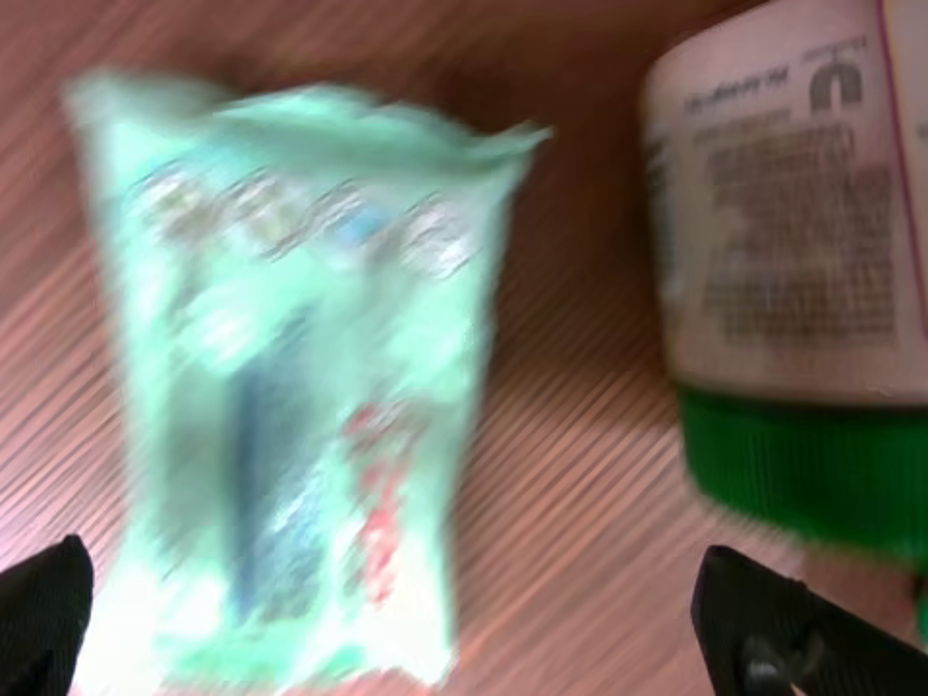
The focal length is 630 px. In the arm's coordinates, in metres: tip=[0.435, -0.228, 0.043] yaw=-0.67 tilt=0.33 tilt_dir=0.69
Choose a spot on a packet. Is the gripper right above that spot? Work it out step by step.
Packet: at (296, 205)
Where the gripper would land: (379, 485)
Gap right in the picture: about -0.017 m
Gap up in the picture: about 0.060 m
Picture right, in the arm's axes = (cos(yaw), sin(yaw)) = (cos(-0.67), sin(-0.67)) = (0.784, -0.621)
Picture up, in the arm's axes = (-sin(yaw), cos(yaw)) = (0.621, 0.784)
Move = gap right * picture right + gap up * picture up = -0.017 * (0.784, -0.621) + 0.060 * (0.621, 0.784) = (0.024, 0.058) m
Goal = tip + move = (0.435, -0.228) + (0.024, 0.058) = (0.459, -0.170) m
Length of the move = sqrt(0.024^2 + 0.058^2) = 0.063 m
Lined up (within 0.02 m)? 0.063 >= 0.02, so no
